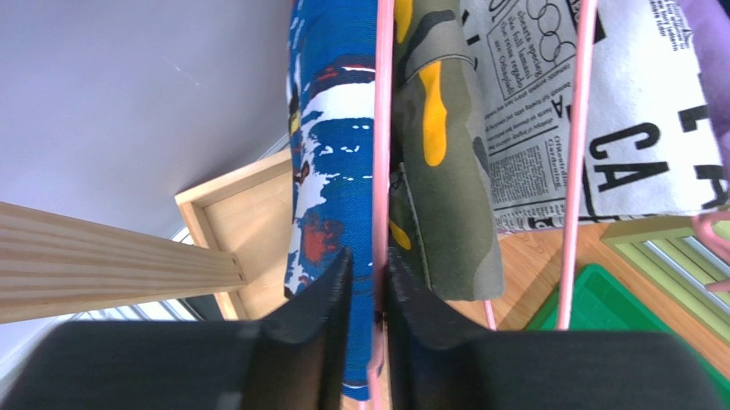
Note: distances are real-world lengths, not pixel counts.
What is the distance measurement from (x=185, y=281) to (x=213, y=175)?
0.827ft

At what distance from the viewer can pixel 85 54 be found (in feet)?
0.825

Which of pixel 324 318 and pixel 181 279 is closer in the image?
pixel 324 318

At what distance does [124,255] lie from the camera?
0.220 metres

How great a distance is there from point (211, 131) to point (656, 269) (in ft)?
2.177

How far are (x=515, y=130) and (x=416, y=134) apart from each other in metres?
0.109

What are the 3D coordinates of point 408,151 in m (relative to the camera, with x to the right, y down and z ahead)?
(0.025, -0.038, 0.242)

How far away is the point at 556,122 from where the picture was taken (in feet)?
0.832

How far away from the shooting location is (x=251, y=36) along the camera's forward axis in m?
0.360

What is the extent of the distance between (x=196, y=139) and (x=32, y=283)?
0.310m

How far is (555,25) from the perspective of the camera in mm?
234

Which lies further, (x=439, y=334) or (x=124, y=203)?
(x=124, y=203)

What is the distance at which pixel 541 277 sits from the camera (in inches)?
22.17

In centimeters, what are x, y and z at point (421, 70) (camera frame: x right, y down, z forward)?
(3.1, -8.3, 22.1)

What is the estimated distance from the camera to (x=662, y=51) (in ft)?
0.634

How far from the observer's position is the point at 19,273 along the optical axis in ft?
0.453

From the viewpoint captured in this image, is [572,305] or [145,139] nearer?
[145,139]
